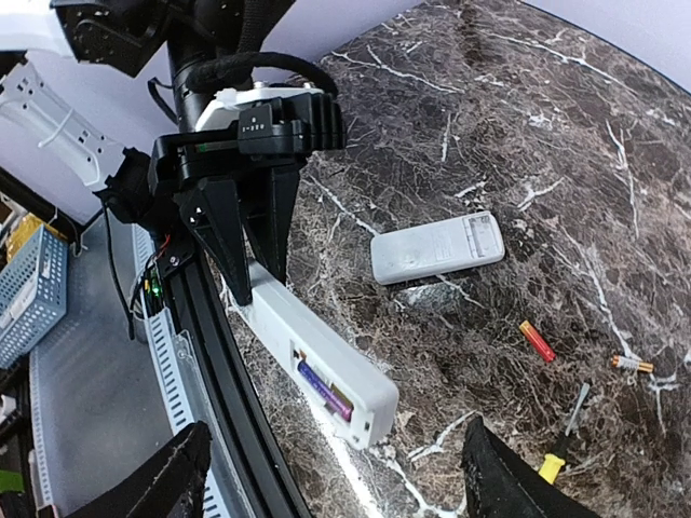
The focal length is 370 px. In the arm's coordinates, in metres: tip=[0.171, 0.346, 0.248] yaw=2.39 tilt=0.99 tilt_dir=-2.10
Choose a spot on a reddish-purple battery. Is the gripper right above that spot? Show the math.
Reddish-purple battery: pixel (325, 392)
Where the gripper would land: (426, 442)
Gap right in the image: about -0.028 m
Gap up in the image: about 0.027 m
Image right, in the arm's axes = (cos(yaw), sin(yaw)) = (cos(2.39), sin(2.39)) = (-0.731, 0.683)
Image up, in the arm's axes = (-sin(yaw), cos(yaw)) = (-0.683, -0.731)
Move = gap right * image right + gap up * image up = -0.028 * (-0.731, 0.683) + 0.027 * (-0.683, -0.731) = (0.002, -0.039) m
Target = tip + move = (0.171, 0.346) + (0.002, -0.039) = (0.173, 0.307) m
Distance to move = sqrt(0.002^2 + (-0.039)^2) = 0.039 m
Lined up (within 0.02 m)? 0.039 >= 0.02, so no
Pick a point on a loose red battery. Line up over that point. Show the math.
Loose red battery: pixel (537, 340)
Where the gripper would land: (426, 442)
Gap right in the image: about 0.108 m
Gap up in the image: about 0.076 m
Image right, in the arm's axes = (cos(yaw), sin(yaw)) = (cos(2.39), sin(2.39)) = (-0.731, 0.683)
Image up, in the arm's axes = (-sin(yaw), cos(yaw)) = (-0.683, -0.731)
Move = gap right * image right + gap up * image up = 0.108 * (-0.731, 0.683) + 0.076 * (-0.683, -0.731) = (-0.131, 0.018) m
Target = tip + move = (0.171, 0.346) + (-0.131, 0.018) = (0.040, 0.364) m
Distance to move = sqrt((-0.131)^2 + 0.018^2) = 0.132 m
Lined up before the move (within 0.02 m)? 0.132 >= 0.02, so no
